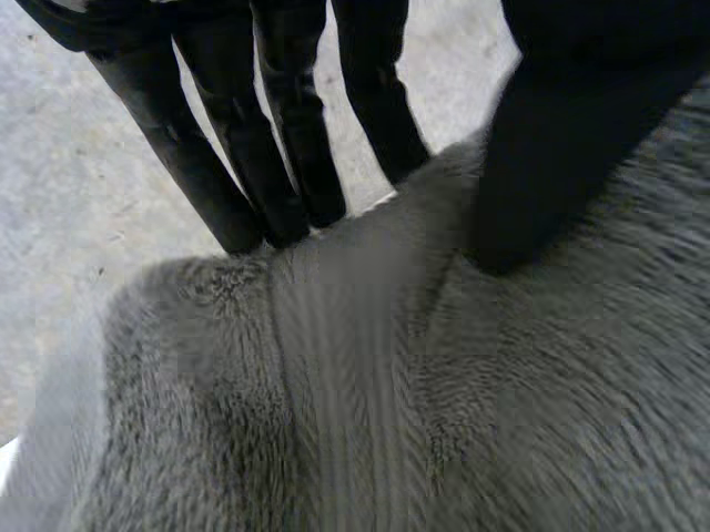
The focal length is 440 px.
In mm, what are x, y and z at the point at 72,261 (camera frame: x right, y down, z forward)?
(-287, -9, 437)

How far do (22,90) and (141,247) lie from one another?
0.18 metres

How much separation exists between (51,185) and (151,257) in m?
0.11

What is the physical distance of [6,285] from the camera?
16.42 inches

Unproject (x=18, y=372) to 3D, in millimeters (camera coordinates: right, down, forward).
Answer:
(-337, 103, 430)

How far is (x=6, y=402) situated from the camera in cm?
42.8

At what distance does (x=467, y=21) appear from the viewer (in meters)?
0.65

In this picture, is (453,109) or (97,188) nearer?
(97,188)

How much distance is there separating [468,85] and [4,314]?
65.4 centimetres

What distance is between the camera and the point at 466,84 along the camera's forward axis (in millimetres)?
659

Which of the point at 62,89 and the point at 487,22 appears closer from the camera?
the point at 62,89

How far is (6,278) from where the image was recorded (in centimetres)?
41.6

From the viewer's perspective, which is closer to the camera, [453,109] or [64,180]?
[64,180]

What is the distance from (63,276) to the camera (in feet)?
1.43

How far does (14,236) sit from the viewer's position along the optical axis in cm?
41.4

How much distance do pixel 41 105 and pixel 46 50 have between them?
0.05m

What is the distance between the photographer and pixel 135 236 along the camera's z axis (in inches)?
18.18

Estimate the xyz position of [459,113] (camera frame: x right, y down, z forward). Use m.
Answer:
(0.157, -0.237, 0.658)

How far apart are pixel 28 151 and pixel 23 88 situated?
0.189ft

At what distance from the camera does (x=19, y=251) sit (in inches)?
16.43

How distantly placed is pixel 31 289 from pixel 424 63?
55.7 centimetres
